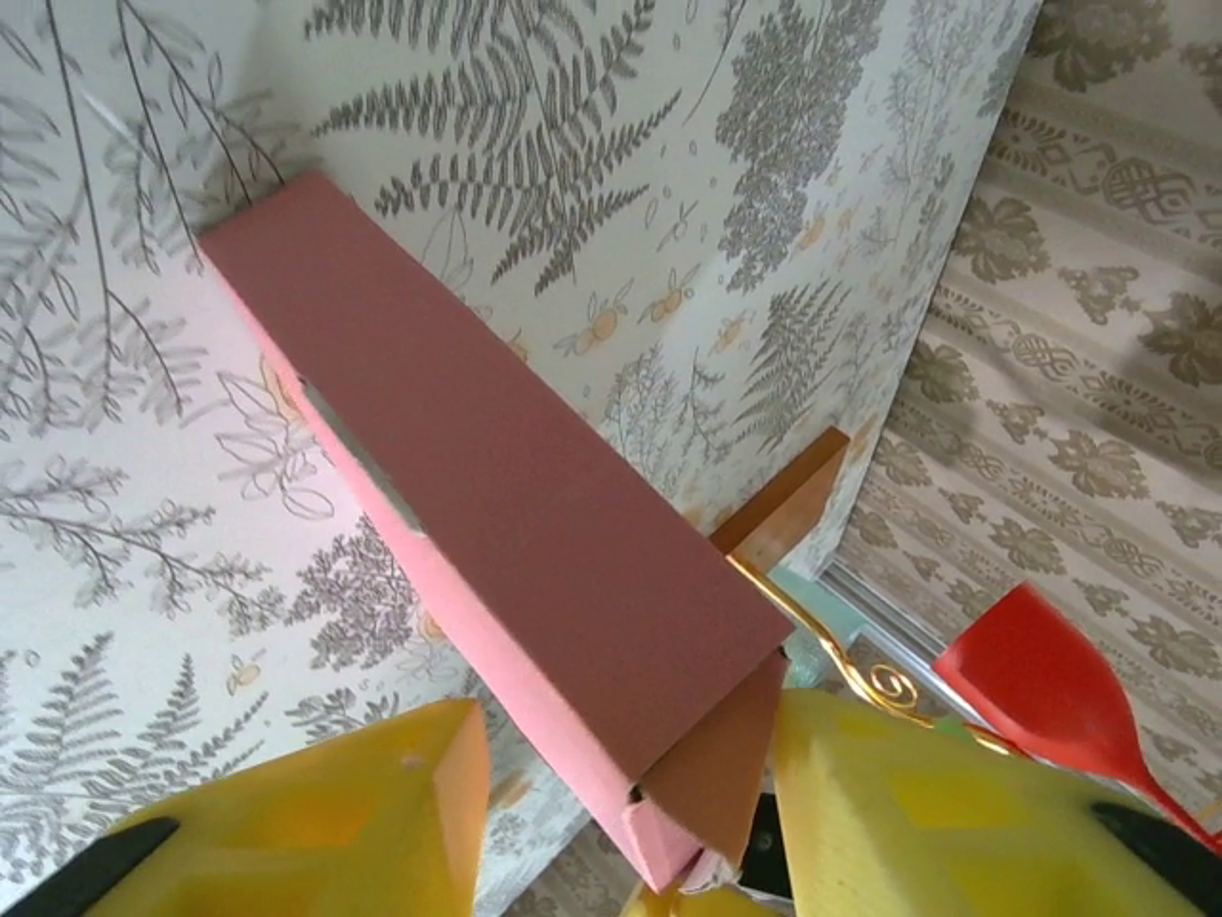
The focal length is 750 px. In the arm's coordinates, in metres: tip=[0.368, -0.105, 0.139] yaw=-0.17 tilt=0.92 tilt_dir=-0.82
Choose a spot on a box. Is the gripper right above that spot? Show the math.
Box: pixel (499, 497)
Spot straight below the gripper: (172, 289)
Offset right in the picture ~ 0.008 m
Offset up in the picture ~ 0.011 m, after correcting for the viewing angle (in raw pixels, the point is below the landing spot)
Picture right, in the arm's axes = (cos(yaw), sin(yaw)) = (cos(-0.17), sin(-0.17)) = (0.986, -0.169)
Picture up, in the arm's axes = (-sin(yaw), cos(yaw)) = (0.169, 0.986)
Move = offset right * picture right + offset up * picture up = 0.008 * (0.986, -0.169) + 0.011 * (0.169, 0.986) = (0.010, 0.009) m
Target = tip + move = (0.368, -0.105) + (0.010, 0.009) = (0.378, -0.096) m
Length of the move = sqrt(0.010**2 + 0.009**2) = 0.013 m
Lined up (within 0.02 m)? 0.013 < 0.02, so yes
